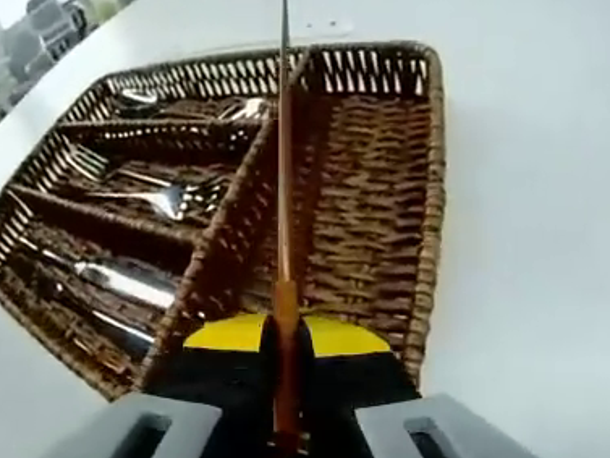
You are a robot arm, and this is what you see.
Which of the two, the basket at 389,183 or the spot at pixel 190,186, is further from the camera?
The spot at pixel 190,186
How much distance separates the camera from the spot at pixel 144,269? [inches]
8.1 inches
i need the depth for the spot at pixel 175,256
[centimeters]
18.5 centimeters
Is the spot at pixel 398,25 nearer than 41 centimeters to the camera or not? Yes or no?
Yes
